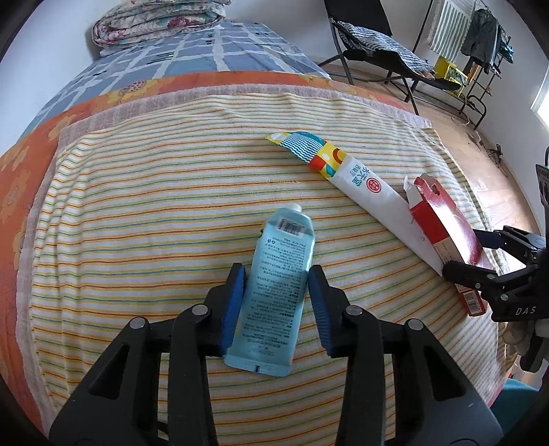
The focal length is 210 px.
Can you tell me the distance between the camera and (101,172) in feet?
0.475

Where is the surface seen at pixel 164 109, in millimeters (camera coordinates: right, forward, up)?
(-128, 198, 125)

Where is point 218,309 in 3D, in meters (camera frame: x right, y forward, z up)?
(-0.023, 0.076, -0.037)

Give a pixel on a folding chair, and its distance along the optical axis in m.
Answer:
(377, 51), 0.581 m

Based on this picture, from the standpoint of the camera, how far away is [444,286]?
13.9 cm

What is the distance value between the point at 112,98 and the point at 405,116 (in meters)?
0.524

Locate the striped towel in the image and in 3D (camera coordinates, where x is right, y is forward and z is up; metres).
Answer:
(137, 223), at (-0.099, 0.129, -0.005)

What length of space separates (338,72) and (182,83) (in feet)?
4.688

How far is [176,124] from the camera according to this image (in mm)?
187

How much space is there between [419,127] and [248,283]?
38.3cm

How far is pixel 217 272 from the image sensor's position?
0.122 m

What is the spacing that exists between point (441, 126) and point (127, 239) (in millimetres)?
1875

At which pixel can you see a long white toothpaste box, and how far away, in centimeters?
(357, 181), 16.3 centimeters

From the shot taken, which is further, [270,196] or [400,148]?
[400,148]

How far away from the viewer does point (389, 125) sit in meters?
0.259

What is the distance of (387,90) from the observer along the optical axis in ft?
4.169

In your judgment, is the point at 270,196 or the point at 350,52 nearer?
the point at 270,196

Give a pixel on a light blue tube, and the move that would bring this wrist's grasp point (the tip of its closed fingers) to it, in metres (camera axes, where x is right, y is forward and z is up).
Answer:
[278, 278], offset (0.002, -0.016, 0.001)

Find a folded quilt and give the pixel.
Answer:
(154, 24)

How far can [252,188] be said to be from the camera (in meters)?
0.158

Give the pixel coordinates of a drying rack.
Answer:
(485, 87)

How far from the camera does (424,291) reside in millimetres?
134

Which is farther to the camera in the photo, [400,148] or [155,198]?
[400,148]
